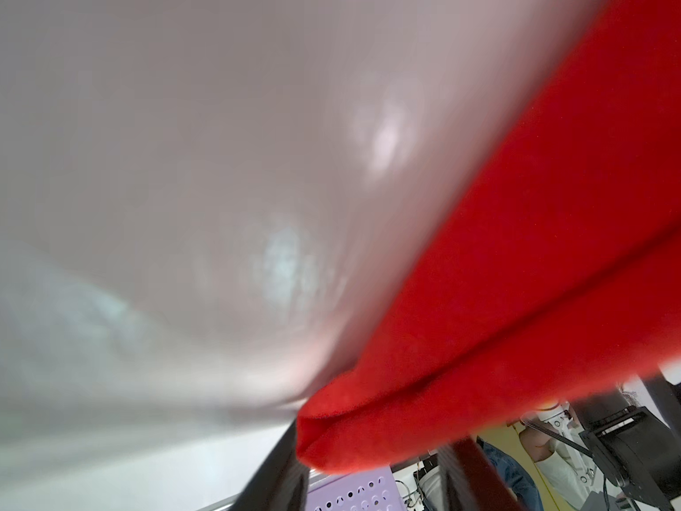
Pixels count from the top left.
- left or right the purple perforated basket near (x=349, y=505): Left.
- Aim at the purple perforated basket near (x=349, y=505) image vertical direction: Down.
- depth at the purple perforated basket near (x=349, y=505): 39.5 cm.
